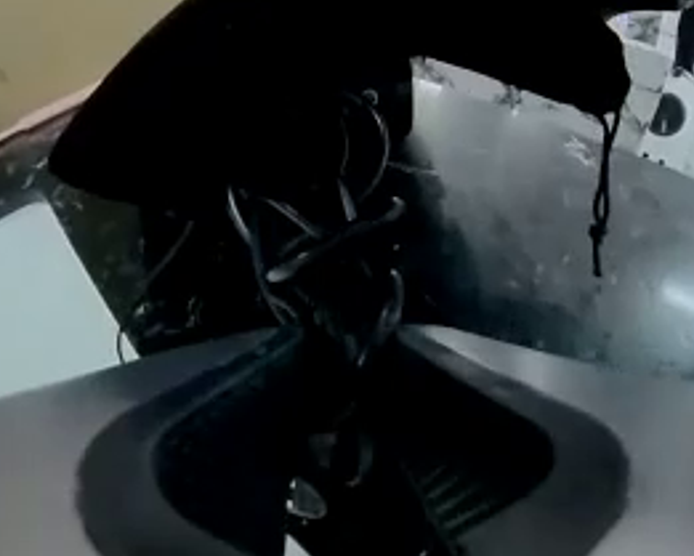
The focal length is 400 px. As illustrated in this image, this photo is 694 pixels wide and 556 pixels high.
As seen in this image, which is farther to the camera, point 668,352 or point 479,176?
point 479,176

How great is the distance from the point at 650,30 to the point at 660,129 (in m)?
0.925

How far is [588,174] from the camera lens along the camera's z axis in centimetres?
22.8

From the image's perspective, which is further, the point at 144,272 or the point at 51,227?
the point at 51,227

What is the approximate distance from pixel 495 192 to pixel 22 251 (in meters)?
0.294

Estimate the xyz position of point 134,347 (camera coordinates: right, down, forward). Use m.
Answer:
(-0.095, 0.036, 0.179)

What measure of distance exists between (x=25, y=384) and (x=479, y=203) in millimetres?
254

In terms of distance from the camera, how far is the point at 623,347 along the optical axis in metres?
0.165

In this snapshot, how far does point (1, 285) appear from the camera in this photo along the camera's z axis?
0.206m

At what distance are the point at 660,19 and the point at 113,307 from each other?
995mm

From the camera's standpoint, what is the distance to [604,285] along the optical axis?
0.602 feet

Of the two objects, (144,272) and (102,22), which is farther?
(102,22)

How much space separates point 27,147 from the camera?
0.886ft

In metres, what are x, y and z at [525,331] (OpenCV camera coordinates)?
(0.077, 0.026, 0.175)

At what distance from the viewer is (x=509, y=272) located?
0.633ft

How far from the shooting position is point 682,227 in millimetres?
198

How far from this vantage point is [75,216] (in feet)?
0.742
